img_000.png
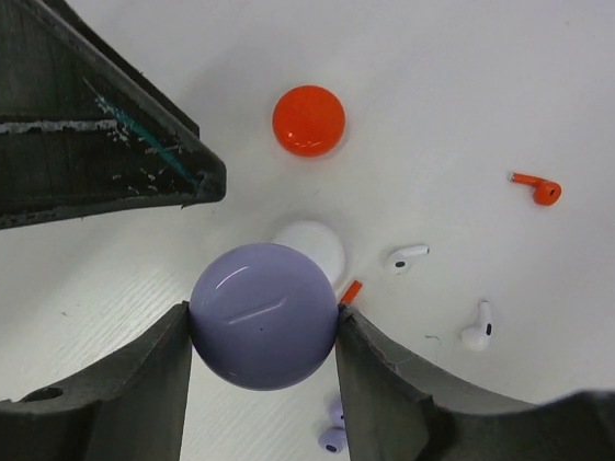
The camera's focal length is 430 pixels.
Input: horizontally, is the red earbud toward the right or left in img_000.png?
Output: right
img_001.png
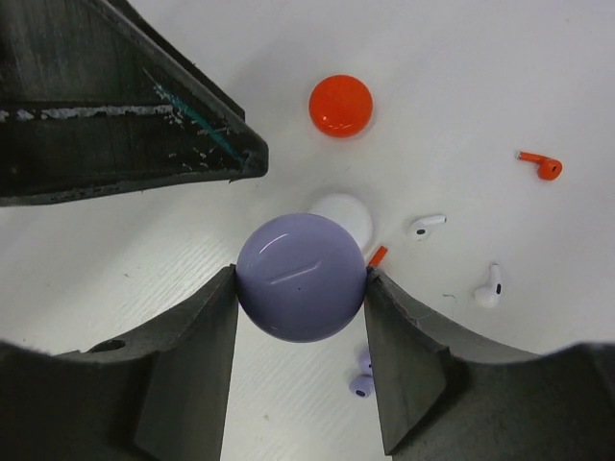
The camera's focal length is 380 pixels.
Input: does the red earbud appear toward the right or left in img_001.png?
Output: right
